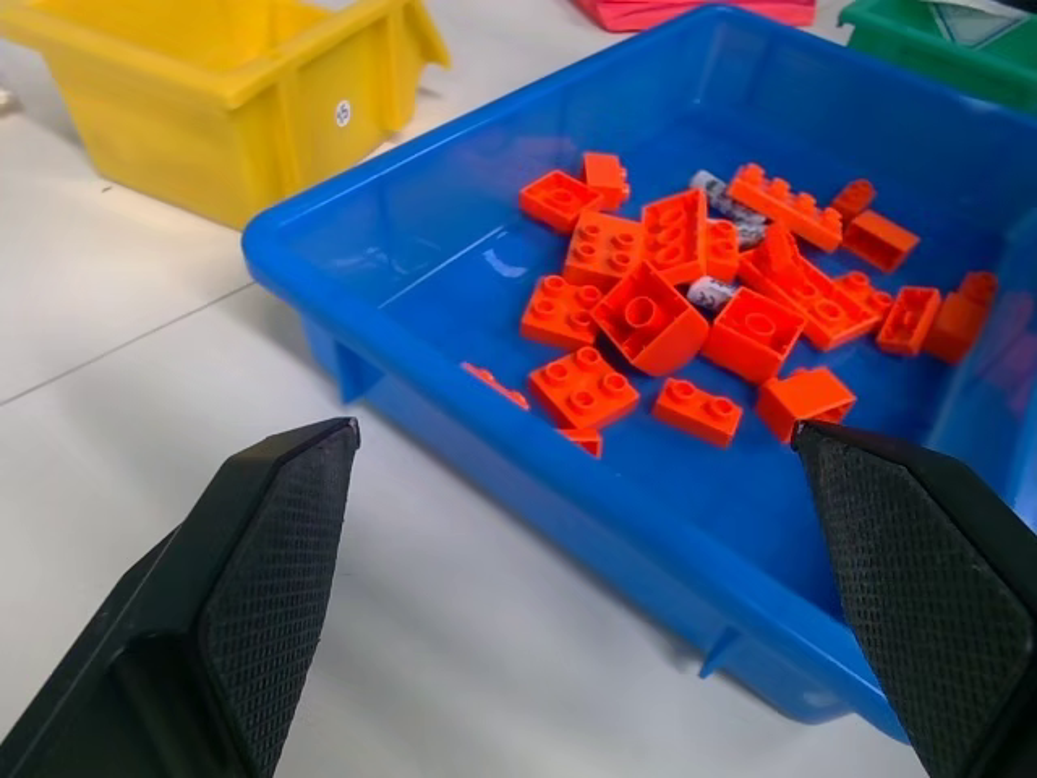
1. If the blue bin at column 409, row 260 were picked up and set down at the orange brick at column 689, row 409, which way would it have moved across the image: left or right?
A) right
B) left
A)
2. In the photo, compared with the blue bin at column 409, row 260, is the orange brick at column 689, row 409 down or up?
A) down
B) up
A)
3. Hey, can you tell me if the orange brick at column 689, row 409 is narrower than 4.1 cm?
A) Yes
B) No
A)
